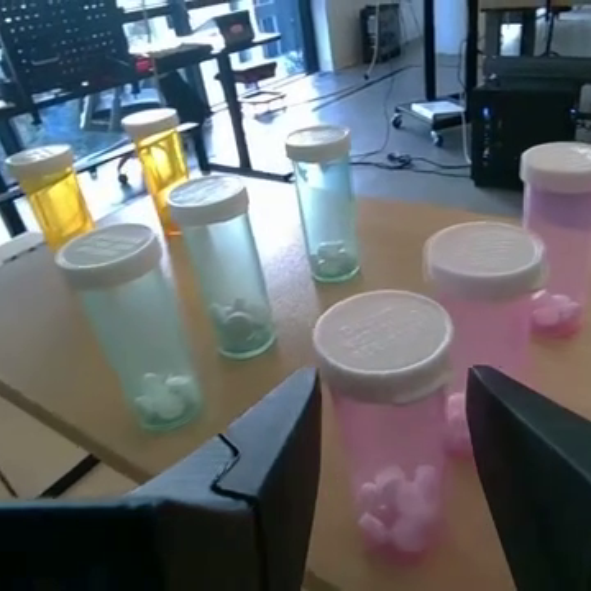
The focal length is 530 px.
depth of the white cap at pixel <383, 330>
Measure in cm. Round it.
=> Seen from the camera, the white cap at pixel <383, 330> lies at a depth of 11 cm.
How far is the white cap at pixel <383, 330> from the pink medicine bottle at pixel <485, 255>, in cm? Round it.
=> Between the white cap at pixel <383, 330> and the pink medicine bottle at pixel <485, 255>, the distance is 3 cm.
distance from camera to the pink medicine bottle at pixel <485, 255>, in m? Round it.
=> The distance from the camera to the pink medicine bottle at pixel <485, 255> is 0.12 m.
